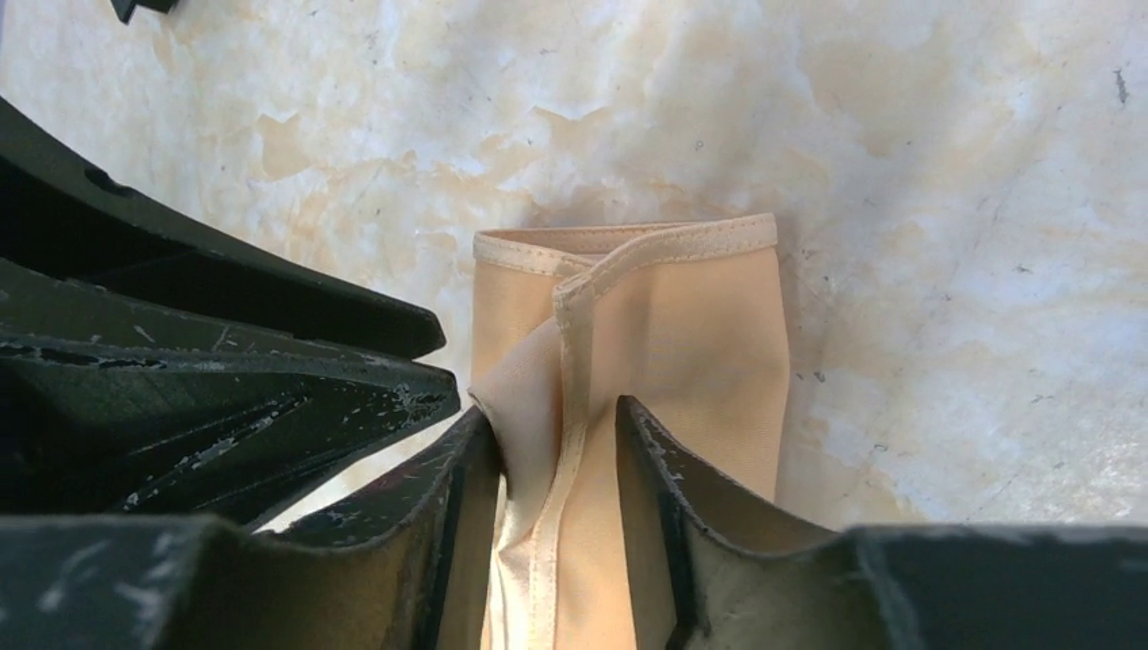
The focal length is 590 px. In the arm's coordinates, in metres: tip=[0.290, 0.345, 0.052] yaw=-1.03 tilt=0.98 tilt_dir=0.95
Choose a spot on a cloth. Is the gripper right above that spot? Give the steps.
Cloth: pixel (627, 310)
Spot straight below the gripper: (558, 409)
Gap right in the picture ≈ 0.014 m
Gap up in the picture ≈ 0.025 m
Picture right, in the arm's axes = (cos(yaw), sin(yaw)) = (cos(-1.03), sin(-1.03)) = (0.515, -0.857)
Picture up, in the arm's axes = (-sin(yaw), cos(yaw)) = (0.857, 0.515)
Move = gap right · picture right + gap up · picture up = 0.014 · (0.515, -0.857) + 0.025 · (0.857, 0.515) = (0.029, 0.001) m
Target = tip + move = (0.290, 0.345) + (0.029, 0.001) = (0.319, 0.346) m
Length of the move = √(0.029² + 0.001²) = 0.029 m
Lined up (within 0.02 m)? 0.029 ≥ 0.02, so no
